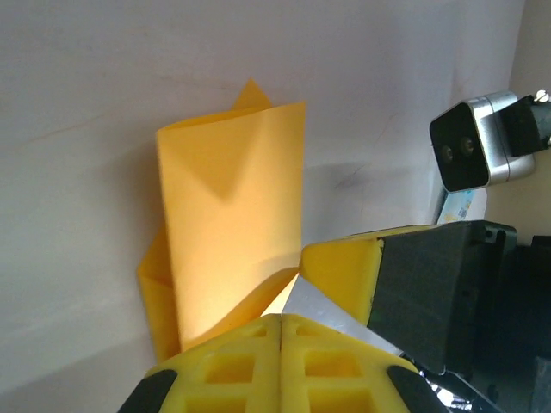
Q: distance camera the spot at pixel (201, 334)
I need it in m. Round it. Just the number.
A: 0.14
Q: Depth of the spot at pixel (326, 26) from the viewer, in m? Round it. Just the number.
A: 0.19
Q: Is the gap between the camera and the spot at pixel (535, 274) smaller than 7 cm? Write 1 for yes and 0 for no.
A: 0
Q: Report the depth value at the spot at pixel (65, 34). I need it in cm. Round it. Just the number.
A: 10
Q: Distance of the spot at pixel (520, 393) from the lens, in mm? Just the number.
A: 111
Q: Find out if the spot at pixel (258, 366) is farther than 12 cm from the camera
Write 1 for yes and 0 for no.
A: 0
